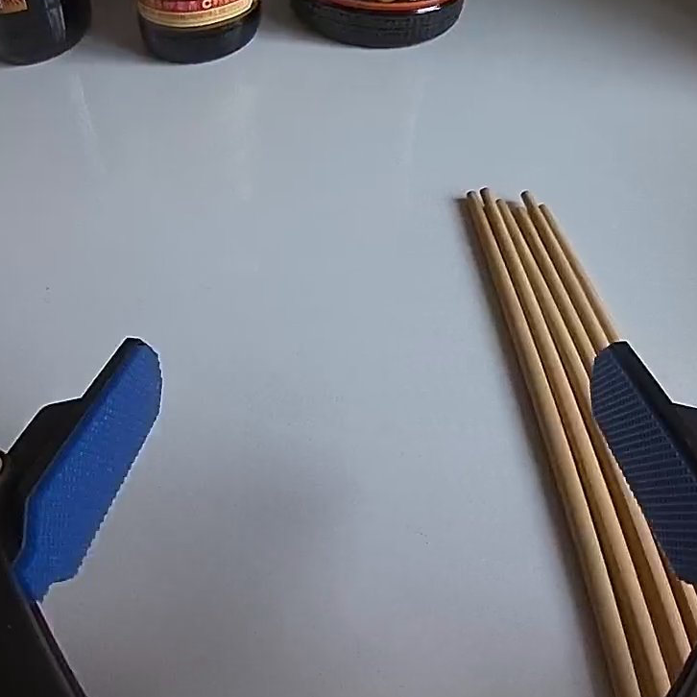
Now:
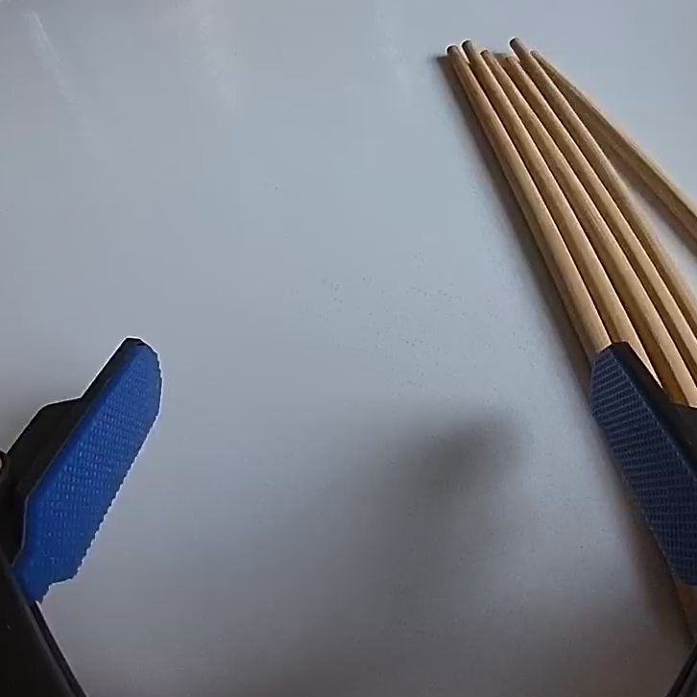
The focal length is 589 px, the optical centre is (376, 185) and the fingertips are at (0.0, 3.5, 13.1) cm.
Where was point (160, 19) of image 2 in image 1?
[199, 110]
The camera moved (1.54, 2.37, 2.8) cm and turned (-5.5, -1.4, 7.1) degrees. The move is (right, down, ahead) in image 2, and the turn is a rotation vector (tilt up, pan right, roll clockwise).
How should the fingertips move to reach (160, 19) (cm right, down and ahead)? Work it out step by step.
Match in image 1: (199, 110)
Lens distortion: too large to triangulate
Estimated depth ≈ 23.1 cm
Right of the camera ≈ -9.2 cm
Down from the camera ≈ -7.0 cm
From the fingertips = (right, down, depth) − fingertips = (-9.2, -7.0, 23.1) − (0.0, 3.5, 13.1) = (-9.2, -10.5, 10.0) cm
Between the fingers? no
